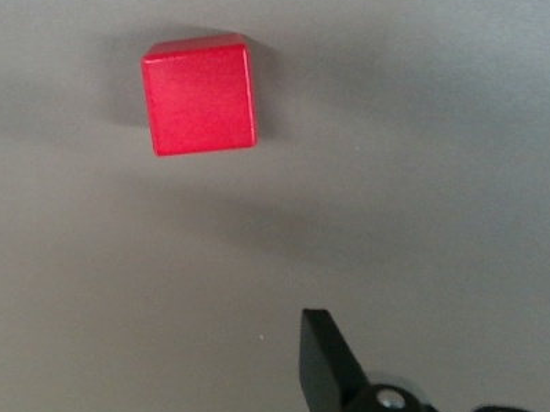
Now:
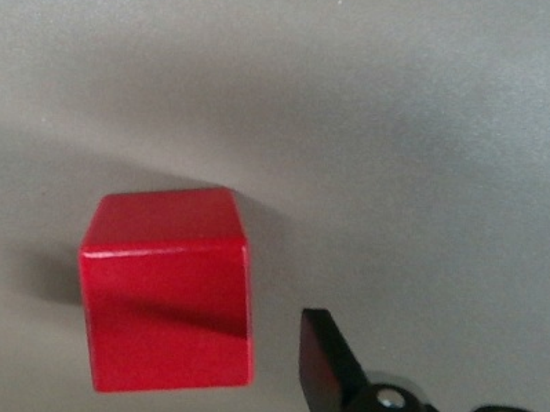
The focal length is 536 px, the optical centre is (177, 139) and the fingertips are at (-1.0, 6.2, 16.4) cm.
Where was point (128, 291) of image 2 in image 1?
[173, 81]
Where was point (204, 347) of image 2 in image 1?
[223, 119]
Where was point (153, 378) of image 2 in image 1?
[191, 142]
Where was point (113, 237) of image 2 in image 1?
[163, 53]
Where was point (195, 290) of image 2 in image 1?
[215, 78]
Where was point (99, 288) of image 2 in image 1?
[155, 81]
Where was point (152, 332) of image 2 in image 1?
[189, 110]
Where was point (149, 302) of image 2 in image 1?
[187, 88]
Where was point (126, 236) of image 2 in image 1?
[170, 51]
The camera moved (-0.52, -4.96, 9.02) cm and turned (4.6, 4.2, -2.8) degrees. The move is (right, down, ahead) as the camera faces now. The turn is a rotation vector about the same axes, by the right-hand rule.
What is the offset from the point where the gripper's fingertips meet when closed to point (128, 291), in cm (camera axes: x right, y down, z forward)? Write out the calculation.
In image 1: (173, 81)
Lens distortion: small
With the camera's turn undone = (173, 81) rotated by (-4.6, -4.2, 2.8) degrees = (136, 123)
Disparity in y = 123 - 291 = -168 px
Pixels from centre = 123 - 139 = -16 px
Depth = (focal length · move down - pixels from centre · move ahead) / disparity = (536 · (-4.96) - (-16) · 9.02) / (-168) = (-2658.56 - (-144.32)) / (-168) = -2514.24 / (-168) = 15.0 cm
Right of the camera = (x - centre x) · depth / focal length = (128 - 177) · 15.0 / 536 = -1.4 cm
Down from the camera = (y - centre y) · depth / focal length = (291 - 139) · 15.0 / 536 = 4.3 cm
From the fingertips = (right, down, depth) - fingertips = (-1.4, 4.3, 15.0) - (-1.0, 6.2, 16.4) = (-0.4, -1.9, -1.4) cm
Between the fingers? no
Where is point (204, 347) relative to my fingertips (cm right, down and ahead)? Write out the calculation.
In image 1: (223, 119)
Lens distortion: small
With the camera's turn undone = (223, 119) rotated by (-4.6, -4.2, 2.8) degrees = (183, 163)
Disparity in y = 163 - 347 = -184 px
Pixels from centre = 163 - 139 = 24 px
Depth = (focal length · move down - pixels from centre · move ahead) / disparity = (536 · (-4.96) - 24 · 9.02) / (-184) = (-2658.56 - 216.48) / (-184) = -2875.04 / (-184) = 15.6 cm
Right of the camera = (x - centre x) · depth / focal length = (204 - 177) · 15.6 / 536 = 0.8 cm
Down from the camera = (y - centre y) · depth / focal length = (347 - 139) · 15.6 / 536 = 6.1 cm
From the fingertips = (right, down, depth) - fingertips = (0.8, 6.1, 15.6) - (-1.0, 6.2, 16.4) = (1.8, -0.1, -0.8) cm
Between the fingers? yes
